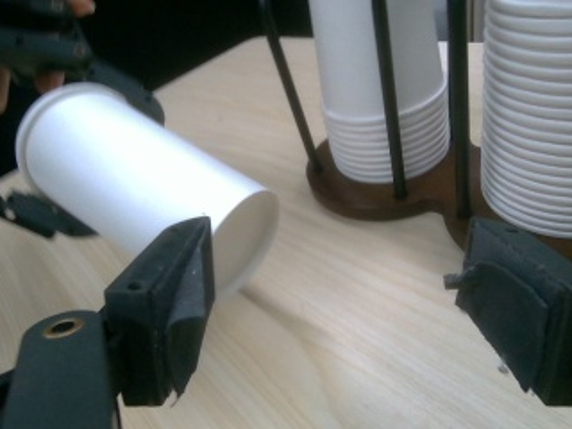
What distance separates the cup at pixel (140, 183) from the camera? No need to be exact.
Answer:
6 in
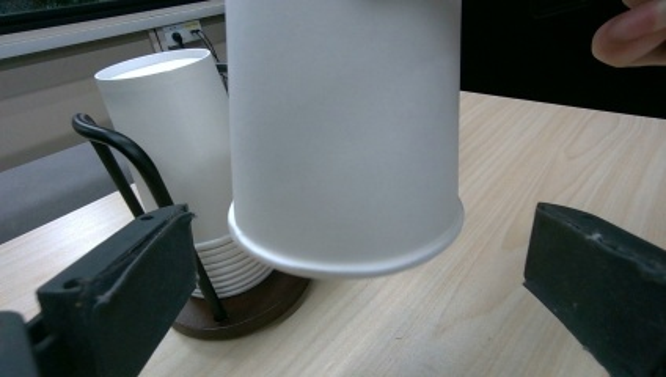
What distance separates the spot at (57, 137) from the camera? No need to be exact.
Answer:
44 in
